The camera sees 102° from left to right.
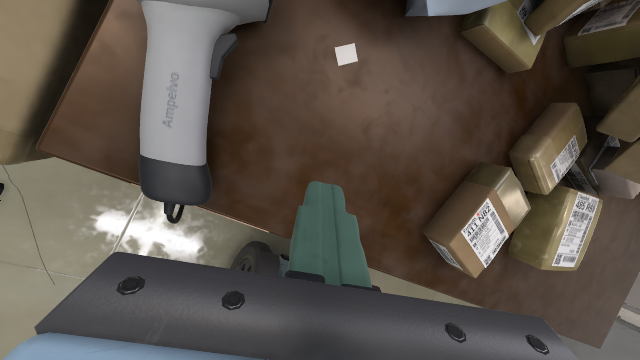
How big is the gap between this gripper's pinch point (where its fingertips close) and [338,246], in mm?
57

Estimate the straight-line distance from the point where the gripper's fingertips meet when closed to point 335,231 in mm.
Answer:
46

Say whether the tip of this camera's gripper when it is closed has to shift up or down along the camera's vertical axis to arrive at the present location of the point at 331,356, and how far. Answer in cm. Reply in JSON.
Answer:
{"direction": "down", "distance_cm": 2.3}

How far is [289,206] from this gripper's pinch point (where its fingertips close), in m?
0.109

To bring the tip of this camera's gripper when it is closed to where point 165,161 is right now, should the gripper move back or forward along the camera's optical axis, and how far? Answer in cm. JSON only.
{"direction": "forward", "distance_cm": 2.2}

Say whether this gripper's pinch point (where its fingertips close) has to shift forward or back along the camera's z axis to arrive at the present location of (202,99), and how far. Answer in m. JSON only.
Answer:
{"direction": "forward", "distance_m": 0.023}

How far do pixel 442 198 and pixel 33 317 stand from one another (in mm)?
1216

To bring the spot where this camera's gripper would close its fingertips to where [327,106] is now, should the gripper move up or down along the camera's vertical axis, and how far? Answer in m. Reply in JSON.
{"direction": "up", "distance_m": 0.081}

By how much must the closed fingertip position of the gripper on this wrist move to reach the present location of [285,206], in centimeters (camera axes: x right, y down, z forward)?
(-3.5, 1.5, 10.2)

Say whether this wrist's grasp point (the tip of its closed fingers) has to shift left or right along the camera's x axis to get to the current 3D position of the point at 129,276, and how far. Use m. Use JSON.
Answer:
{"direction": "left", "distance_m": 0.042}

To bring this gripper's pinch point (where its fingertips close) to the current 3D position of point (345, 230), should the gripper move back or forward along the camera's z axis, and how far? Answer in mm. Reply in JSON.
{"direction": "back", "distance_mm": 44}

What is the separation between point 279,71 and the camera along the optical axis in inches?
8.90

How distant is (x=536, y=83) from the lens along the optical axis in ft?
1.210

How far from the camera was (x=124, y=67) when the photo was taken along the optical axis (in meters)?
0.184

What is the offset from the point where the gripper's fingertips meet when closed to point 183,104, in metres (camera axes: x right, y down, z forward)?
(-0.090, -0.060, 0.016)

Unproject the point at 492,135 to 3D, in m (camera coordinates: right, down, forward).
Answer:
(0.235, -0.061, 0.354)

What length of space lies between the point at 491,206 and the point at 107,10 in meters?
0.402

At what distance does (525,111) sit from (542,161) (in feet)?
0.253

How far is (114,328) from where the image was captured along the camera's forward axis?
4.5 centimetres

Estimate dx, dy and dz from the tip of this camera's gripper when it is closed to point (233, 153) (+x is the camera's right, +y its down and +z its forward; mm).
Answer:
(-76, -33, 73)
